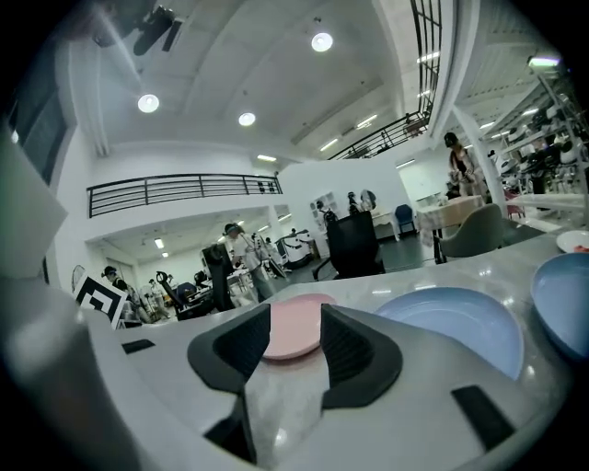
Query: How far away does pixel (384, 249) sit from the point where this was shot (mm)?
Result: Its depth is about 2924 mm.
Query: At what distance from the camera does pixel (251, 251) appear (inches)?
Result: Around 87.7 in.
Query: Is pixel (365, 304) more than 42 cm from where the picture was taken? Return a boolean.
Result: false
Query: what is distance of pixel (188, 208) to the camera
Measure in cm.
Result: It's roughly 311.0 cm from the lens.
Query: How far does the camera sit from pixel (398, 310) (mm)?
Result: 219 mm or so.
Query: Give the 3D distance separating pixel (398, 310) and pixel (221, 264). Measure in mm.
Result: About 1168 mm, straight-line.
